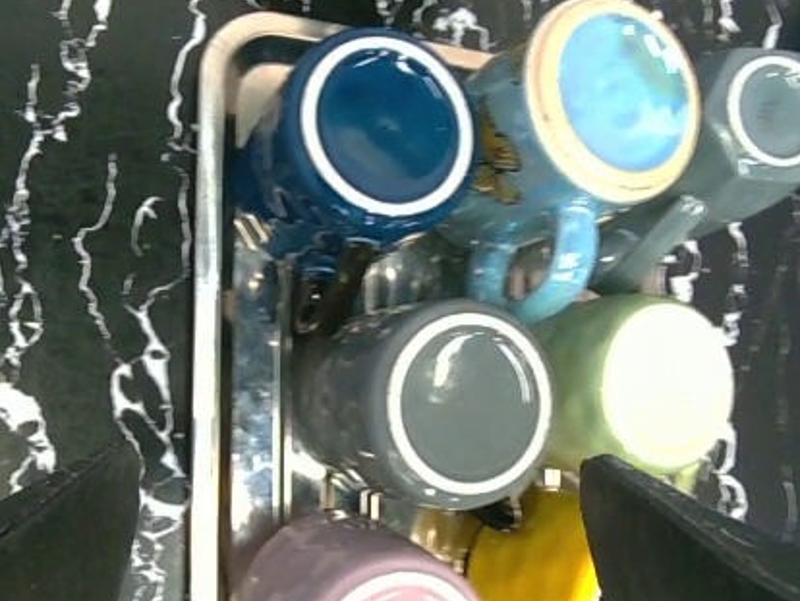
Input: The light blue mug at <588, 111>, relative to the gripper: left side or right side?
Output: Right.
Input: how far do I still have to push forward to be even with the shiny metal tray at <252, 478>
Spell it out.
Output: Ten centimetres.
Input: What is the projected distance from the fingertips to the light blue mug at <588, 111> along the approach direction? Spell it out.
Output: Eighteen centimetres.
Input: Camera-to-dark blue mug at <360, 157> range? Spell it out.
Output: Twenty-eight centimetres.
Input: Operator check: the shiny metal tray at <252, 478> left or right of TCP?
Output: Left.
